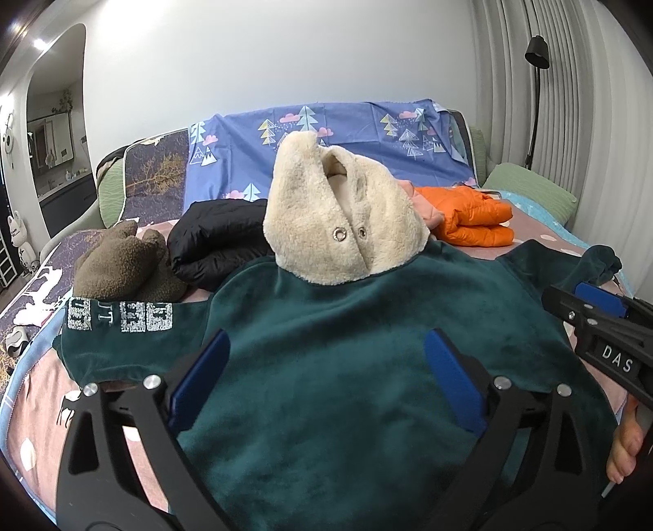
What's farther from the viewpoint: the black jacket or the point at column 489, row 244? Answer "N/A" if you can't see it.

The point at column 489, row 244.

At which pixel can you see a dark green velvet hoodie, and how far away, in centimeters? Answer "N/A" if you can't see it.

column 347, row 339, 28.9 centimeters

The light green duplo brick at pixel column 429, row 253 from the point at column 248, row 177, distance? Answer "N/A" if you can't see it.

N/A

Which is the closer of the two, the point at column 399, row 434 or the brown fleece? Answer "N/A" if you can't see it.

The point at column 399, row 434.

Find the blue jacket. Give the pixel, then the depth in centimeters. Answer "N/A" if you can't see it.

N/A

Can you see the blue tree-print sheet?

Yes.

